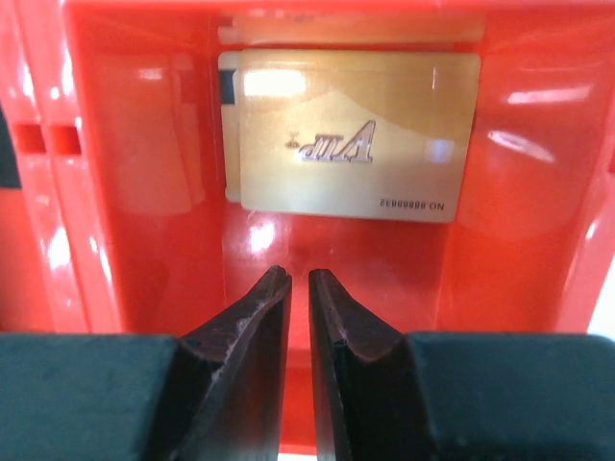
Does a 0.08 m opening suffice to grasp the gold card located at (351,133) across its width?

Yes.

